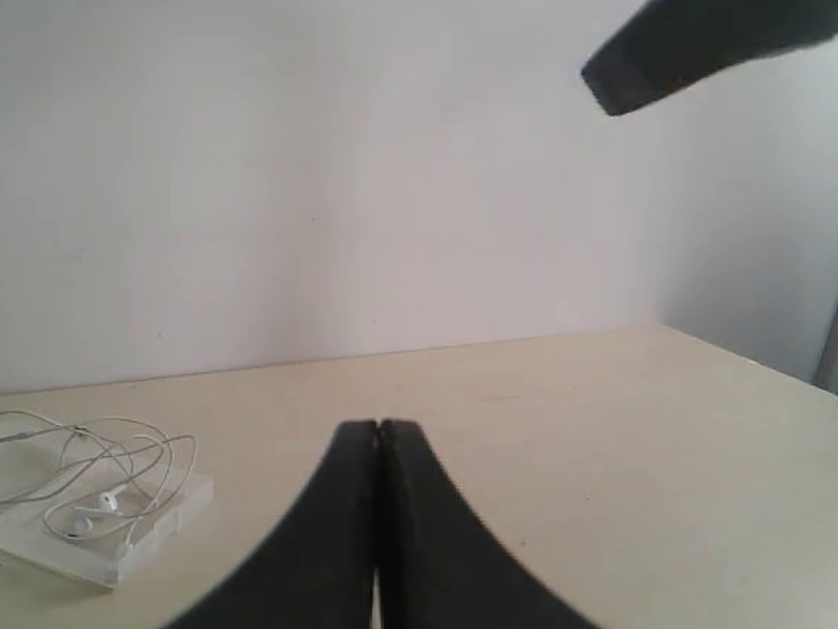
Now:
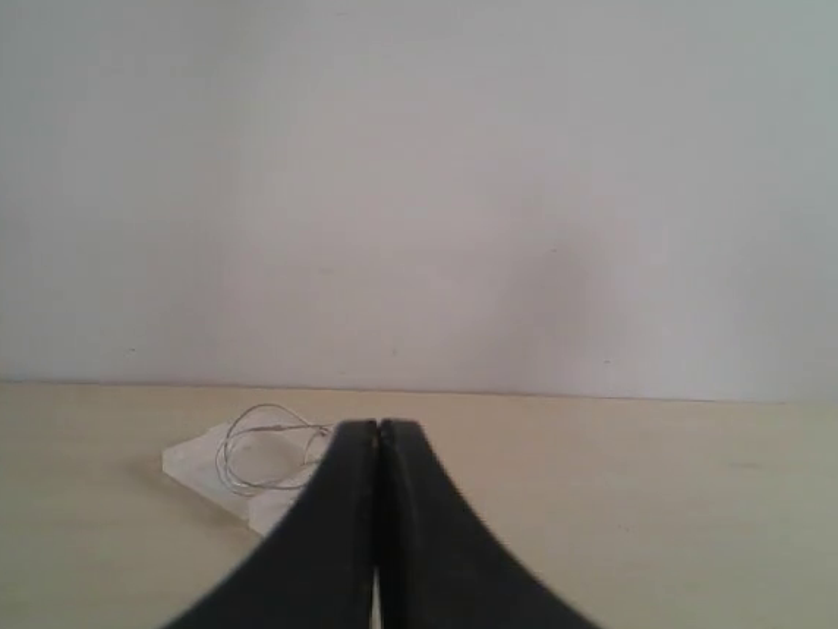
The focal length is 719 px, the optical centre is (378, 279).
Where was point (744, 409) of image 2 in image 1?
[490, 347]
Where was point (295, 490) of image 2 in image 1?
[49, 498]
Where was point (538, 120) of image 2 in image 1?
[278, 90]
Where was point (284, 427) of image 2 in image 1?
[34, 433]
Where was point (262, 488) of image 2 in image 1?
[11, 504]
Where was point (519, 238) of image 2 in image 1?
[273, 208]
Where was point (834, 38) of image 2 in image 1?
[532, 10]
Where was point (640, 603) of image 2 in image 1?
hidden
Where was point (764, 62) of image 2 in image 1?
[476, 32]
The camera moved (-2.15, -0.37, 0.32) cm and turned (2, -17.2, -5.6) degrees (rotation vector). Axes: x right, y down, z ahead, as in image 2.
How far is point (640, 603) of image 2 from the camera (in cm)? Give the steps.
Same point in image 1: hidden, so can't triangulate
Depth ~ 48.5 cm
